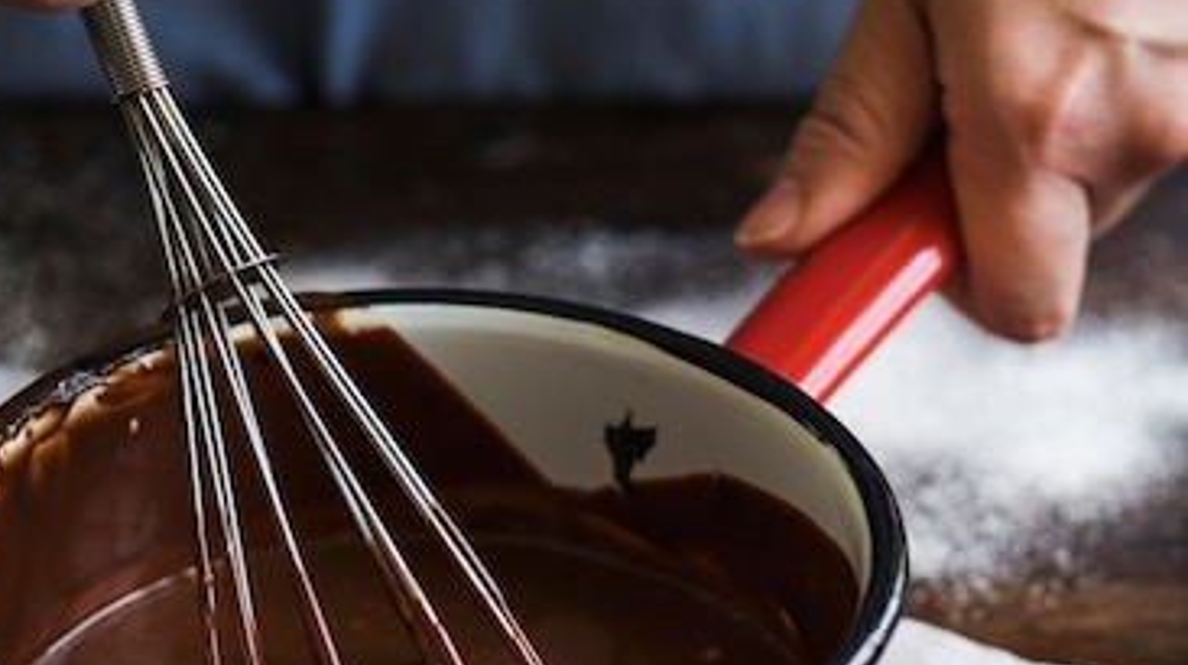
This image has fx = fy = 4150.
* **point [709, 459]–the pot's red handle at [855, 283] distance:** 6.1 cm.
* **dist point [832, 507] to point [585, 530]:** 7.6 cm.
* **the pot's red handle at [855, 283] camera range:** 79.1 cm.
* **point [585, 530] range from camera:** 78.0 cm.
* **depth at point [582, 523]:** 78.0 cm.
